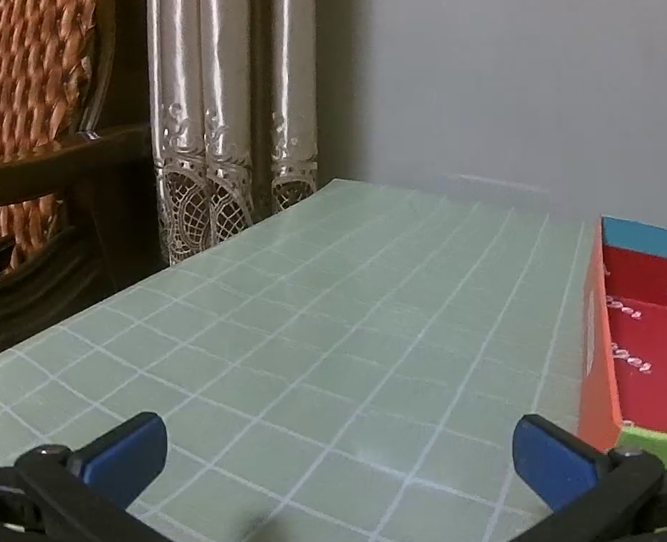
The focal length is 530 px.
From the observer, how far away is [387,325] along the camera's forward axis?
0.316 m

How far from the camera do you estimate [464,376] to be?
26.4cm

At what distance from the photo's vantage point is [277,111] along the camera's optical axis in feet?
1.943

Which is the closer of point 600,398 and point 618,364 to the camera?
point 600,398

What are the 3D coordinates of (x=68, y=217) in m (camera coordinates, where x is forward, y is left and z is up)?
(0.656, 0.357, 0.074)

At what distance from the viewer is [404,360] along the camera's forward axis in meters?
0.280

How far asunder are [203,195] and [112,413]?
40.3 centimetres

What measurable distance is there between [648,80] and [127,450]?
57.0 centimetres

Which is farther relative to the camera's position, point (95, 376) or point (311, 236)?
point (311, 236)

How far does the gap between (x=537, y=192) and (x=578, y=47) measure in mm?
172

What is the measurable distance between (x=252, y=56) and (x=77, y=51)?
270 mm

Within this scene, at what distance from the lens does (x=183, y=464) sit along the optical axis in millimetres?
205

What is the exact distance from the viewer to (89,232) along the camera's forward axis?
0.657m

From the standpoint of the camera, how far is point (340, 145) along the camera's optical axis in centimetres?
67.7

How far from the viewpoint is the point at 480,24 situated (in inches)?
21.17

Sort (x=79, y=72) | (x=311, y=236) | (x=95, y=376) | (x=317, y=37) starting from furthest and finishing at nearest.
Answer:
(x=79, y=72) → (x=317, y=37) → (x=311, y=236) → (x=95, y=376)

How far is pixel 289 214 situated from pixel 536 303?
25.8 cm

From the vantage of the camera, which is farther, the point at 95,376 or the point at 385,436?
the point at 95,376

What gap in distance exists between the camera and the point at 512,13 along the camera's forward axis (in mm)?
515

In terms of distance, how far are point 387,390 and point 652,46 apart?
0.466m

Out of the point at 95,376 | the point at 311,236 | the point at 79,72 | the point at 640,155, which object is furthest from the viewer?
the point at 79,72

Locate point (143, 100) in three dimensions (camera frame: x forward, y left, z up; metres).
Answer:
(0.661, 0.254, 0.230)

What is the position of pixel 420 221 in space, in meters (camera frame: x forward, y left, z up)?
(0.496, -0.082, 0.047)
